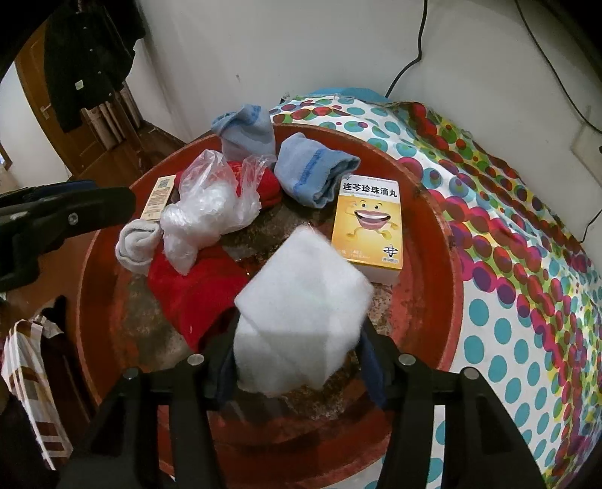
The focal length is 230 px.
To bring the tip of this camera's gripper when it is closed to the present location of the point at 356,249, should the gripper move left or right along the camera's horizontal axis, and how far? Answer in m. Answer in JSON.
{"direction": "right", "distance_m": 0.036}

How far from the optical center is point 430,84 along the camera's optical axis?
0.747 ft

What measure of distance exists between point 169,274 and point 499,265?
288 mm

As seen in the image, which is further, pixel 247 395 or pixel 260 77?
pixel 260 77

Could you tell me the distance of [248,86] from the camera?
494 millimetres

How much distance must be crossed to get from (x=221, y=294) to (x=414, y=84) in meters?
0.373

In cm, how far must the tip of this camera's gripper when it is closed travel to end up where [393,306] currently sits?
7.4

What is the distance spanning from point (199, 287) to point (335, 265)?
8.5 centimetres

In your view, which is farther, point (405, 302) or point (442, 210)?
point (442, 210)

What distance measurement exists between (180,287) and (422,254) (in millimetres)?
178

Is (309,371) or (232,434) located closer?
(309,371)

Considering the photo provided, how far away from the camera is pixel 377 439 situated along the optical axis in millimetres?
89

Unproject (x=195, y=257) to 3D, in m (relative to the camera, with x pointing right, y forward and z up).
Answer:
(-0.066, 0.136, -0.001)

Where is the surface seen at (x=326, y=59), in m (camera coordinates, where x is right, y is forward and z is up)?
(0.047, 0.306, 0.356)

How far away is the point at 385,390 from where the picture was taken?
0.067 meters

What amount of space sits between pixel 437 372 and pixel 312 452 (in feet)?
0.326

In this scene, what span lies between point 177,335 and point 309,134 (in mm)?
231

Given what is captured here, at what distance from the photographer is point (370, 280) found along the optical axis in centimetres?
16.6

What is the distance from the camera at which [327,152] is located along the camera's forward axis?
0.169m

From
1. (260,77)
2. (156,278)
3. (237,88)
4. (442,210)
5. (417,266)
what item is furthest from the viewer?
(237,88)

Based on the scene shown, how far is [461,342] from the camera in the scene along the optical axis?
0.139 metres

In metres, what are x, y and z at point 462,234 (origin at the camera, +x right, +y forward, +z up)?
(0.159, 0.187, 0.021)

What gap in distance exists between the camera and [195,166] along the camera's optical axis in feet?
0.408

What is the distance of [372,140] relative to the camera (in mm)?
231

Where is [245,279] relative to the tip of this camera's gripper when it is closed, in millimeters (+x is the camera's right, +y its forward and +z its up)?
(-36, 15, 21)

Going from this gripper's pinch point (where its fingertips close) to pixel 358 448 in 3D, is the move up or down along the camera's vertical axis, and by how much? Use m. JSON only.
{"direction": "down", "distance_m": 0.068}

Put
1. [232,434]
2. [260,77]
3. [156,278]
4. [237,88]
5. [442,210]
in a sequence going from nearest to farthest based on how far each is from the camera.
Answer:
[232,434] < [156,278] < [442,210] < [260,77] < [237,88]
